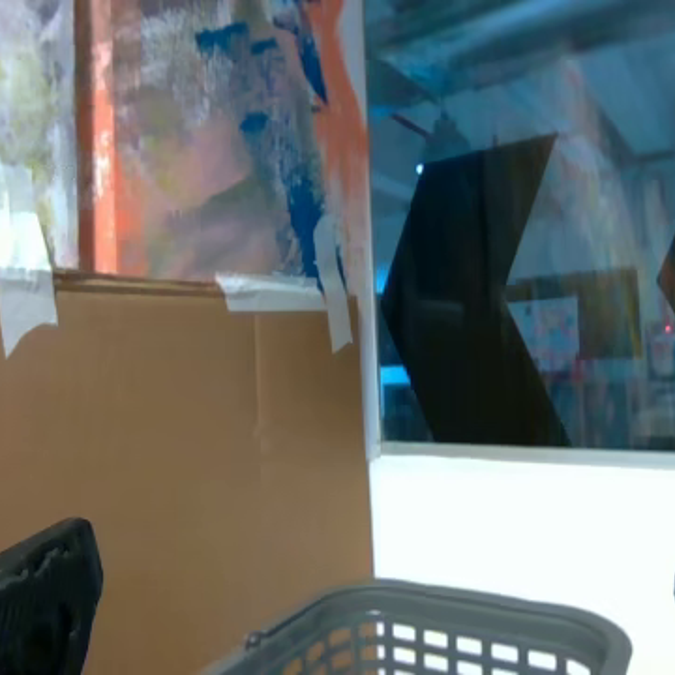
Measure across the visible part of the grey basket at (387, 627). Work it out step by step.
True size ≈ 29.0 cm
Edge pixels: (274, 628), (617, 628)
Size in the image = 617 - 274 = 343 px
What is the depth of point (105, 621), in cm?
54.4
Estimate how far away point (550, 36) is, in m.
0.80
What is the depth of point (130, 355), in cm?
58.8
